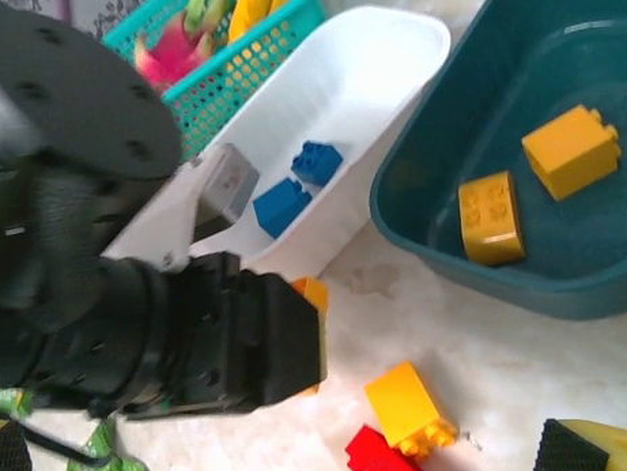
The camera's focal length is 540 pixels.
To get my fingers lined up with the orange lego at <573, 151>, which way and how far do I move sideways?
From here, 16.8 centimetres to the right.

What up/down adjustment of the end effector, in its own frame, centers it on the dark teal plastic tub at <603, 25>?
Just 5.0 centimetres up.

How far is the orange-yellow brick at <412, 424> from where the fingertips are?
I'd put it at 20.9 centimetres.

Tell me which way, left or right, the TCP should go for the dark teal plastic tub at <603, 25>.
Right, as far as I can tell.

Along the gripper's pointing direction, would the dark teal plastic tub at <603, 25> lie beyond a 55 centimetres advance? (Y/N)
N

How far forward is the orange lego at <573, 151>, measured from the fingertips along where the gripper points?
Still 22.9 centimetres.

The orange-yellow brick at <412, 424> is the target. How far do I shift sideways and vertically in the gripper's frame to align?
The gripper should go 6.9 centimetres to the right and 13.5 centimetres down.

